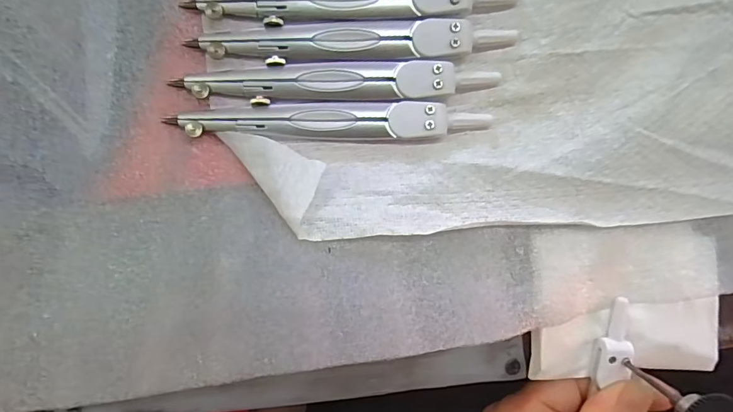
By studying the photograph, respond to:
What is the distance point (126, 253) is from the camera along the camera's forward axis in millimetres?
178

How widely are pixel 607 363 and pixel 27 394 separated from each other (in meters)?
0.234

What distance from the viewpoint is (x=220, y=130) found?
181 millimetres

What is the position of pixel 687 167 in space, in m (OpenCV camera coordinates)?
(0.141, -0.017, 0.196)

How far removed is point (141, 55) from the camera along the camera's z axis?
0.180 m

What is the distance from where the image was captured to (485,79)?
0.183 meters

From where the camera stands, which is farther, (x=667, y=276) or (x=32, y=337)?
(x=667, y=276)

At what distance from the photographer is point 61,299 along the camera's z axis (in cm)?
17.7

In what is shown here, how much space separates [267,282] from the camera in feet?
0.520

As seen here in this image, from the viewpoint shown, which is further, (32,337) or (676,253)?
(676,253)

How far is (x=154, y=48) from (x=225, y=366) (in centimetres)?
12.7

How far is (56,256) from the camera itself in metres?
0.178

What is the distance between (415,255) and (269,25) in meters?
0.108

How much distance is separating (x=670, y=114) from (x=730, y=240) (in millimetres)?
65

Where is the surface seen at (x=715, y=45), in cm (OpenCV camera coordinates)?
(14.7, -6.8, 18.9)

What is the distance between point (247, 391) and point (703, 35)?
0.244 meters

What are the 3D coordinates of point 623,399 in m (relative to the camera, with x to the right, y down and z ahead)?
(0.110, 0.082, 0.191)

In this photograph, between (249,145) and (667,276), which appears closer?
(249,145)

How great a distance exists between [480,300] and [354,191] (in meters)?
0.065

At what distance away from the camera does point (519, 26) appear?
0.183m

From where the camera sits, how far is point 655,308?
0.200m
